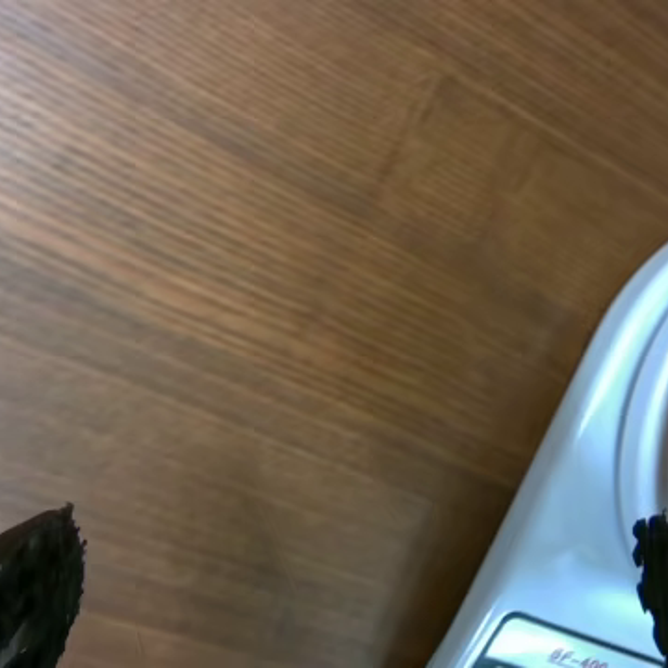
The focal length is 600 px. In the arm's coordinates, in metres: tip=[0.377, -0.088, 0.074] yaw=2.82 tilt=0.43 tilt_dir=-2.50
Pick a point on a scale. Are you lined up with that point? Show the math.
Scale: at (552, 613)
Where the gripper would land: (296, 420)
Gap right in the image ~ 0.074 m
Gap up in the image ~ -0.059 m
Image right, in the arm's axes = (cos(yaw), sin(yaw)) = (cos(2.82), sin(2.82)) = (-0.949, 0.316)
Image up, in the arm's axes = (-sin(yaw), cos(yaw)) = (-0.316, -0.949)
Move = gap right * image right + gap up * image up = 0.074 * (-0.949, 0.316) + (-0.059) * (-0.316, -0.949) = (-0.052, 0.079) m
New position = tip + move = (0.377, -0.088) + (-0.052, 0.079) = (0.325, -0.009) m
Length of the move = sqrt((-0.052)**2 + 0.079**2) = 0.095 m
Lined up (within 0.02 m)? 0.095 >= 0.02, so no
